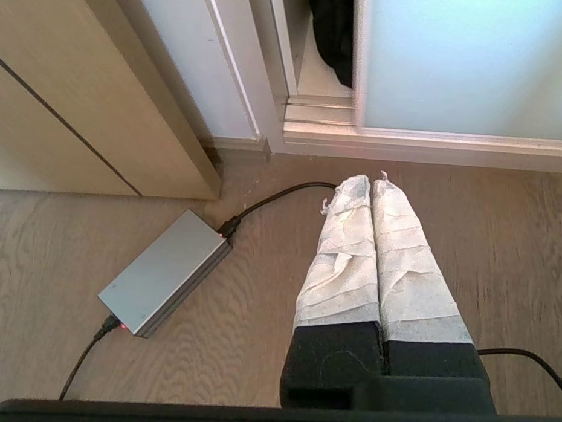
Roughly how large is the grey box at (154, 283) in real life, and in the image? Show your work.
Real span ≈ 21.5 cm
Endpoints: (119, 319), (211, 228)
Apparent span = √((211 - 119)² + (319 - 228)²) = 129 px
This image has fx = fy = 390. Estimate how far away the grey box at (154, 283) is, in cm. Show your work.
Distance from the camera = focal length × real span / apparent span = 390 × 21.5 / 129 = 65.0 cm
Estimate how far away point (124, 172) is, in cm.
68.7
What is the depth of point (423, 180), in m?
0.81
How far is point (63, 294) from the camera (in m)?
0.74
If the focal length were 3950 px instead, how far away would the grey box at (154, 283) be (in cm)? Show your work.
Distance from the camera = focal length × real span / apparent span = 3950 × 21.5 / 129 = 658.3 cm
